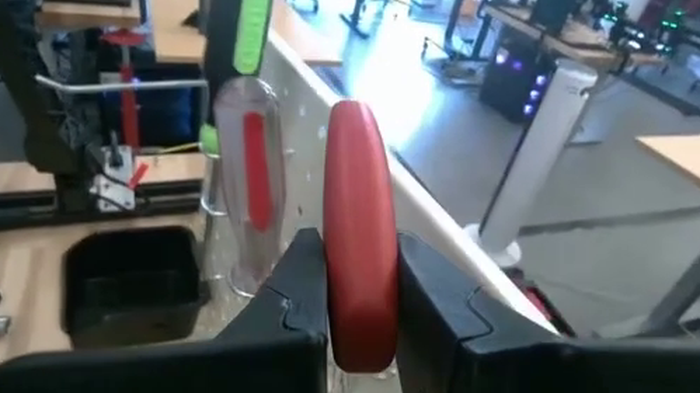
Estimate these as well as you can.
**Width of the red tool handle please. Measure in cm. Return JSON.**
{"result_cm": 1.5}

